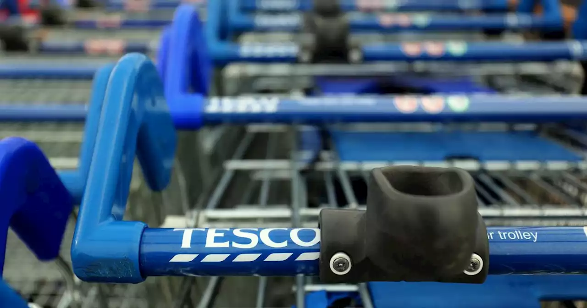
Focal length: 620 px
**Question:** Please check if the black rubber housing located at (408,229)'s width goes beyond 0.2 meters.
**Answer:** Nope.

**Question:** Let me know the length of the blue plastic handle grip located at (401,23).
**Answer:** ~0.519 meters.

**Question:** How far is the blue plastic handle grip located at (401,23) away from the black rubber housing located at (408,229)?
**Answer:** ~0.661 meters.

